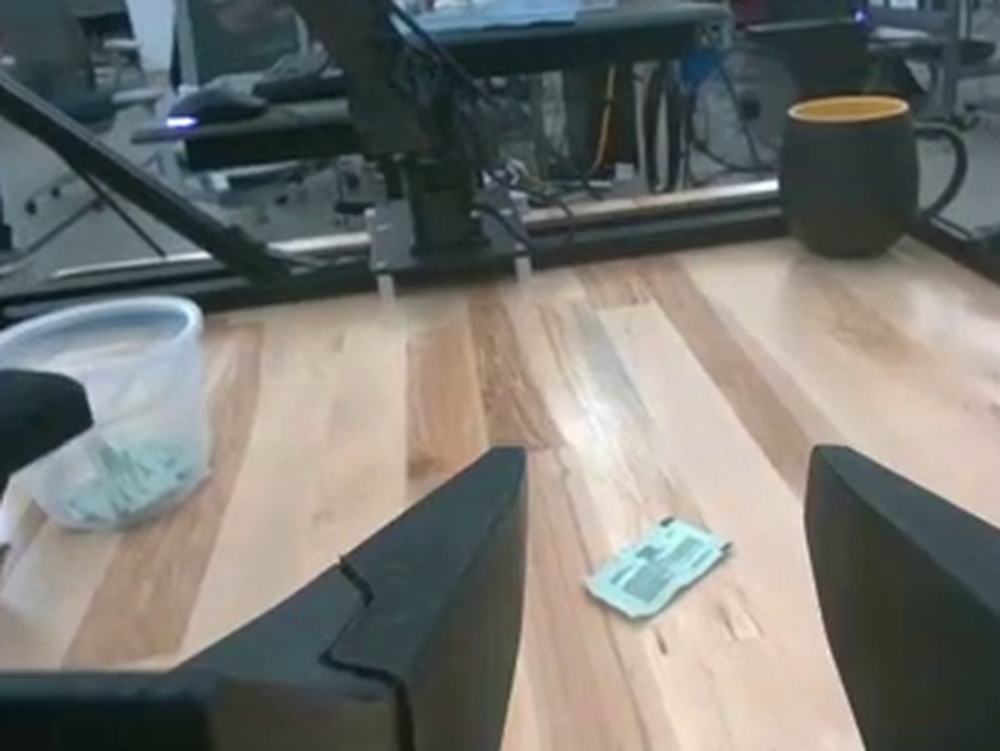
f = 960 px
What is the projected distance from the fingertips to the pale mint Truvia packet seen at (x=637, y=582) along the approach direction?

approximately 22.7 centimeters

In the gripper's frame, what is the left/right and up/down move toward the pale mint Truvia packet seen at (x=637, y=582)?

right by 1.1 centimeters, down by 17.9 centimeters

